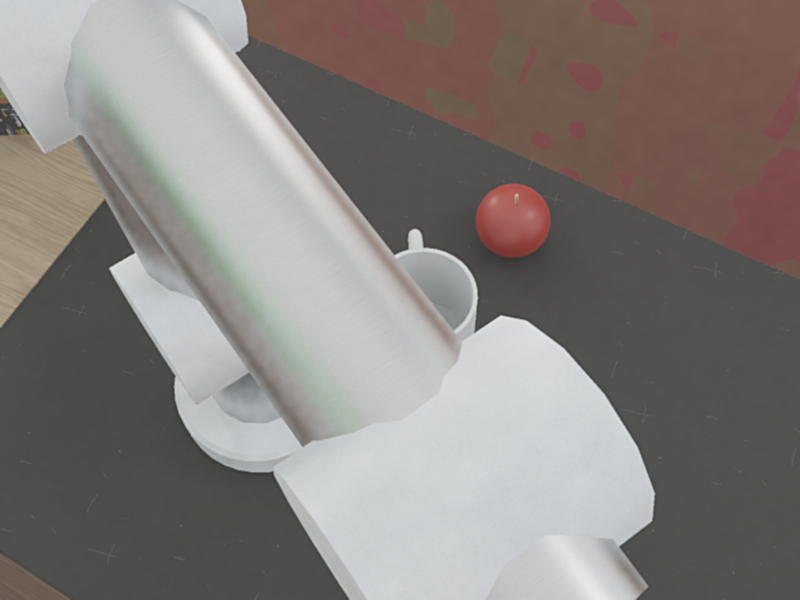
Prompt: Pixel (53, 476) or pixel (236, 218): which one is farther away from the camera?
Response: Pixel (53, 476).

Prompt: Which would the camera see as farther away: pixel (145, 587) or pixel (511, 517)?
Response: Pixel (145, 587).

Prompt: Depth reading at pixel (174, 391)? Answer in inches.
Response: 31.8 in.

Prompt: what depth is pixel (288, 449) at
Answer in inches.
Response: 29.3 in.

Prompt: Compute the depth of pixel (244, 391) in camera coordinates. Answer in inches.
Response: 27.5 in.

